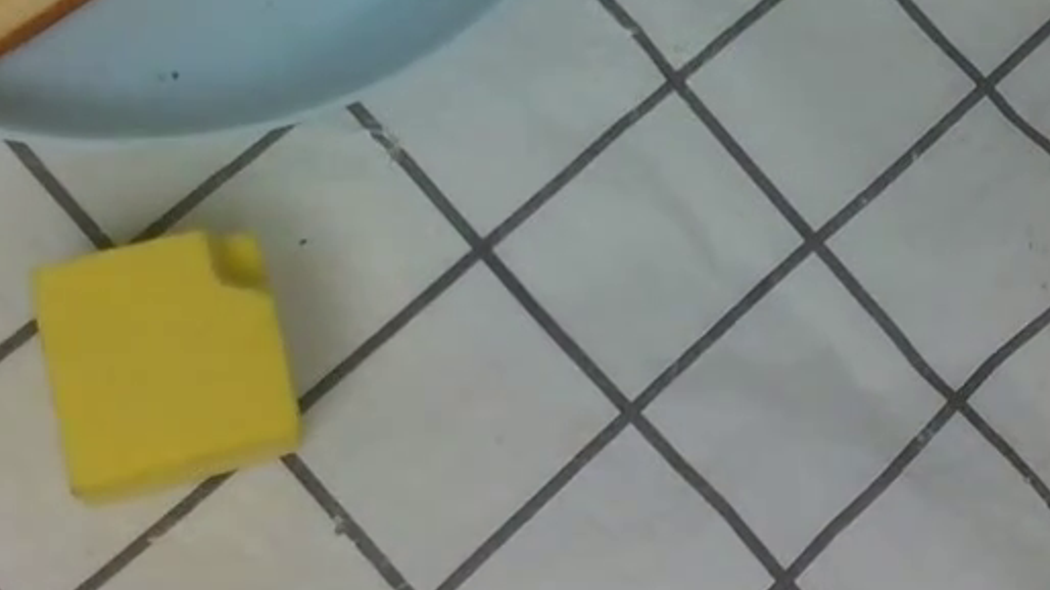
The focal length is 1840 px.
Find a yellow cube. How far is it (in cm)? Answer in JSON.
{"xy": [160, 339], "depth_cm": 28.6}
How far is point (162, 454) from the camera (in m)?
0.28
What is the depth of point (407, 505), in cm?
31.9
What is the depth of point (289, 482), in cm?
31.7
